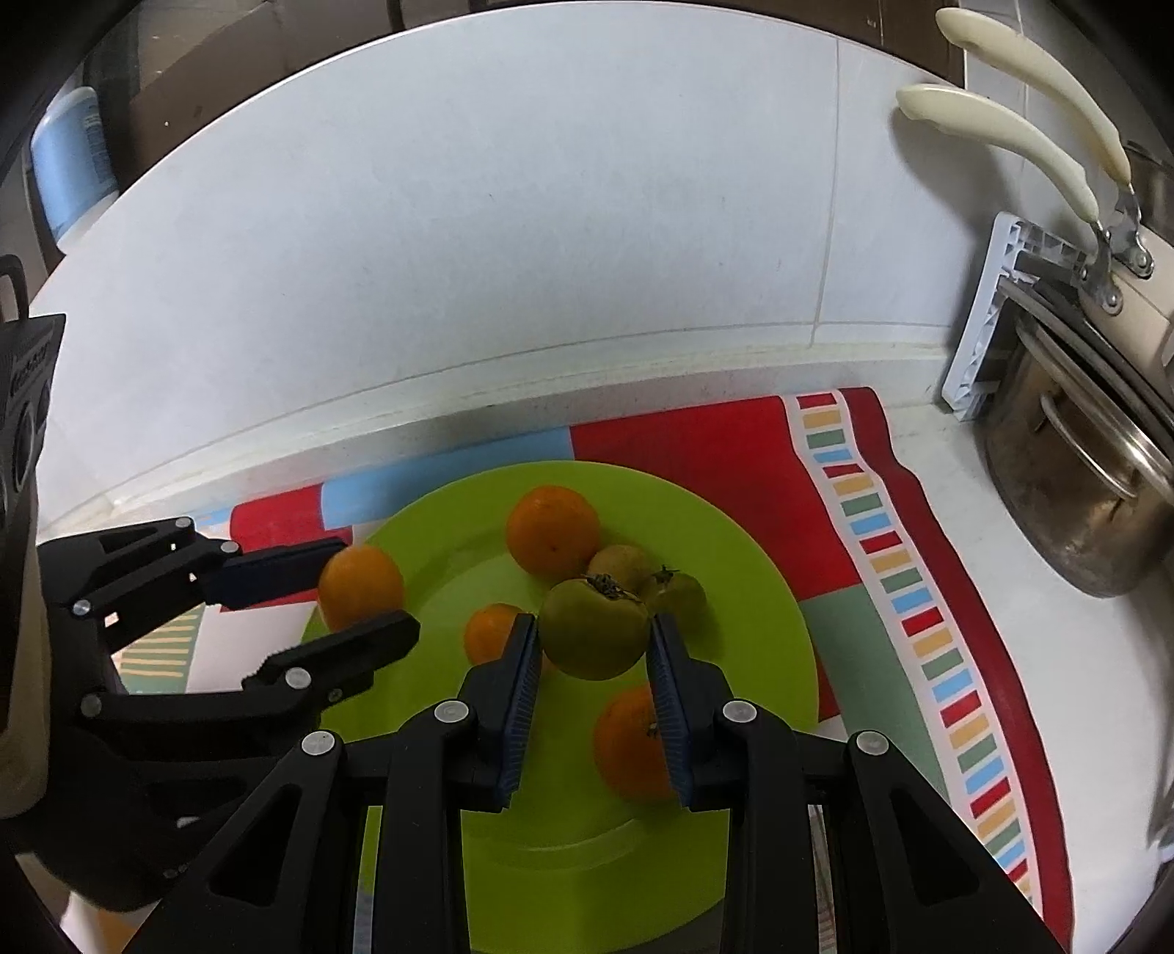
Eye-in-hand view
width of the orange seen at (552, 528)?
Somewhere near 0.039 m.
What's the length of the vector from the green plate seen at (577, 869) to the orange seen at (552, 528)?
Around 0.133 m.
Give me the depth of the orange seen at (552, 528).
0.183 m, roughly.
What distance is the green plate seen at (577, 869) from the camera at?
Roughly 0.117 m from the viewpoint.
